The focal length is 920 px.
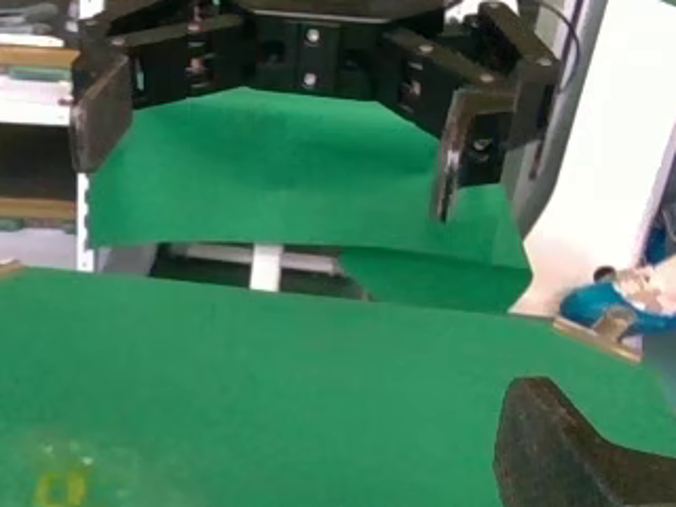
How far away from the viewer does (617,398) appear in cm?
78.3

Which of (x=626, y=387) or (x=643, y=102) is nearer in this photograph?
(x=626, y=387)

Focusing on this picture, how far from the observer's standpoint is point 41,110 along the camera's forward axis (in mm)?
1579

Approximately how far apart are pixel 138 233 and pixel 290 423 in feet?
2.738

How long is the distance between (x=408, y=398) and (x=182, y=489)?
212 mm

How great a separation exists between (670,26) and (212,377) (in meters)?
1.693

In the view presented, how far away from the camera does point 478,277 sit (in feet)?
5.035

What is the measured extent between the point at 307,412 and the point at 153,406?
0.115m

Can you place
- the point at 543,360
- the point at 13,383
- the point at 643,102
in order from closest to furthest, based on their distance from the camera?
1. the point at 13,383
2. the point at 543,360
3. the point at 643,102

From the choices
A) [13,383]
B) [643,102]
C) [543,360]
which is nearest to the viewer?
[13,383]

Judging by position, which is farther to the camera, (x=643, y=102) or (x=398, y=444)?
(x=643, y=102)

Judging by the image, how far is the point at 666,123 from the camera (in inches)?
85.84

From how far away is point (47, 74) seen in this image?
1715 millimetres

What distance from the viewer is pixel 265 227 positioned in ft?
4.880

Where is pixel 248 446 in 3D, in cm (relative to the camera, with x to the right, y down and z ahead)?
(-6.3, 13.6, 63.9)

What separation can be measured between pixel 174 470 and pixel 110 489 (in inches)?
1.83

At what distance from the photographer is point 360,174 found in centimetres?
147.5

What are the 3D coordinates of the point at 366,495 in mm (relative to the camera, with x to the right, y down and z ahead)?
(18, 162, 620)

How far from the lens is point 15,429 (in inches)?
23.76

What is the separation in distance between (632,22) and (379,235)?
919 millimetres

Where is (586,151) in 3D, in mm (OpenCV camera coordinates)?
(535, -221, 2250)

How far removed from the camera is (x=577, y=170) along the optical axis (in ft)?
7.462
